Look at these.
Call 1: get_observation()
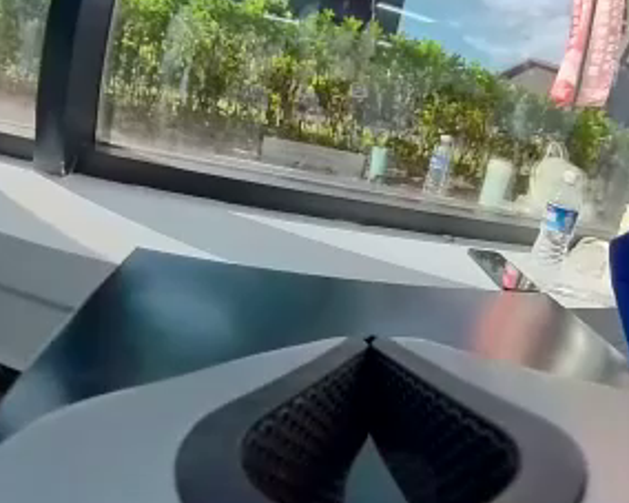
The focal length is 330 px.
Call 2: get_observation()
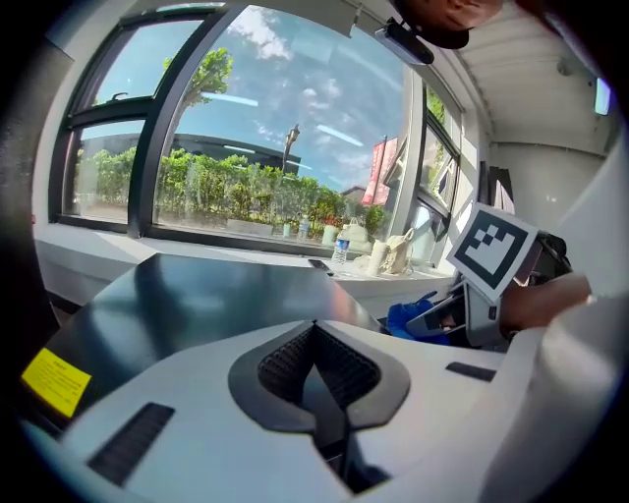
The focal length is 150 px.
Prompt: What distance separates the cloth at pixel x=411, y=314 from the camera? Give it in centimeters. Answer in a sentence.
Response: I'd say 18.7 centimeters.

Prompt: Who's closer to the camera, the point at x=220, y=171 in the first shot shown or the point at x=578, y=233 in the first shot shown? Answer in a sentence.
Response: The point at x=220, y=171 in the first shot shown is nearer the lens.

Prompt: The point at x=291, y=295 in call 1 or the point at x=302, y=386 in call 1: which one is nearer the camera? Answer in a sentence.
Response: The point at x=302, y=386 in call 1 is nearer.

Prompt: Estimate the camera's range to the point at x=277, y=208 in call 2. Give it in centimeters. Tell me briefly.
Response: Depth: 82.8 centimeters.

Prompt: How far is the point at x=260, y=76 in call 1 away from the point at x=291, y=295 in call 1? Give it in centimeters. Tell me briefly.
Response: Just about 59.2 centimeters.

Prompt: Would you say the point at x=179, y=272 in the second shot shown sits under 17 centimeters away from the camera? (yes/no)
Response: No

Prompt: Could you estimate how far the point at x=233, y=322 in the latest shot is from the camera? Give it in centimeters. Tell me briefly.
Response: 16.0 centimeters, roughly.

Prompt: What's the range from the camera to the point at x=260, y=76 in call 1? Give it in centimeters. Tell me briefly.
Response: Around 67.6 centimeters.

